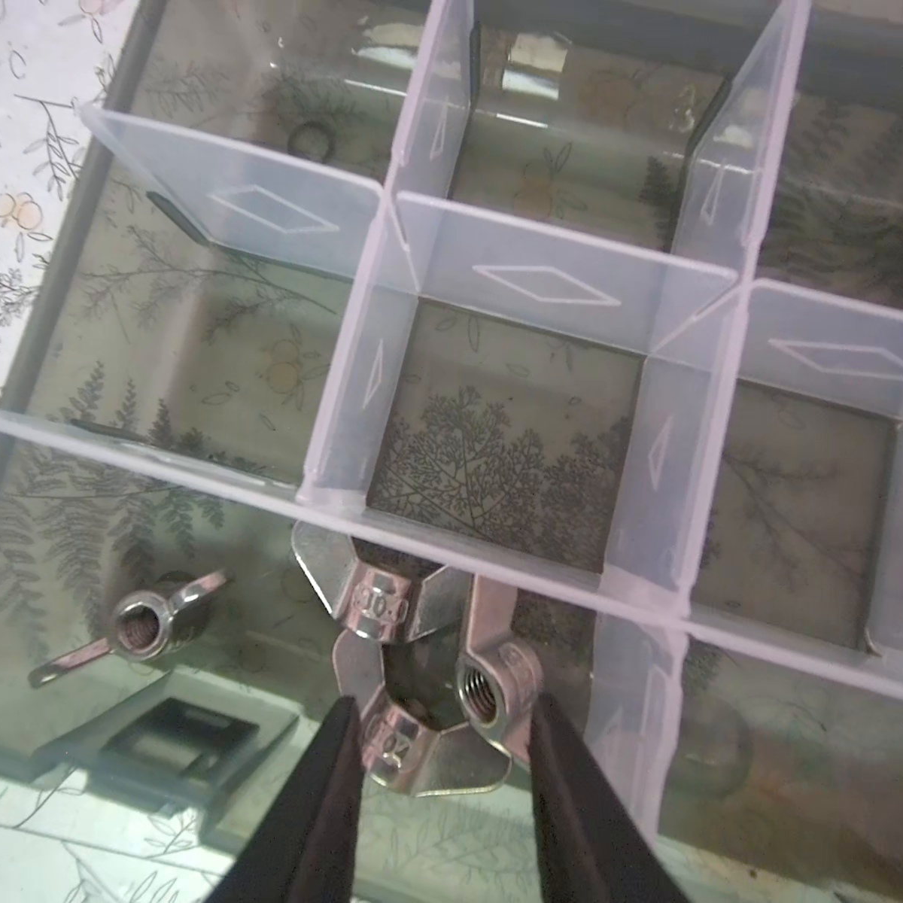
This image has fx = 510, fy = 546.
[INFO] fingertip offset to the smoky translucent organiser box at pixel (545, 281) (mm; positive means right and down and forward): (26, -64, 64)
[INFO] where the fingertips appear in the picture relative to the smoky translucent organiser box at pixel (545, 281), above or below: below
